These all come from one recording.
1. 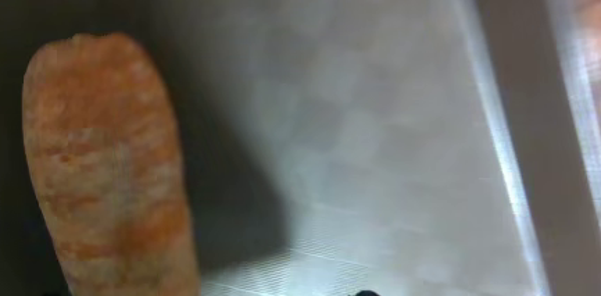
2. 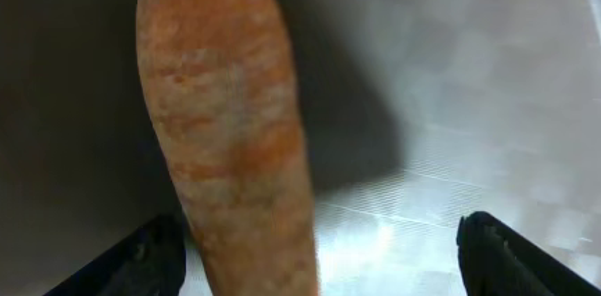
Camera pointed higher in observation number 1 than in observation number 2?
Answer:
Yes.
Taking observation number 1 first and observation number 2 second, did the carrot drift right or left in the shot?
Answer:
Right.
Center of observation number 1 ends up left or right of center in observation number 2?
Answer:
Right.
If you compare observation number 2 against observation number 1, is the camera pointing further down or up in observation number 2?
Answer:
Down.
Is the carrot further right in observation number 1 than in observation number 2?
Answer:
No.
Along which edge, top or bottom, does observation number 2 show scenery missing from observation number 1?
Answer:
Bottom.
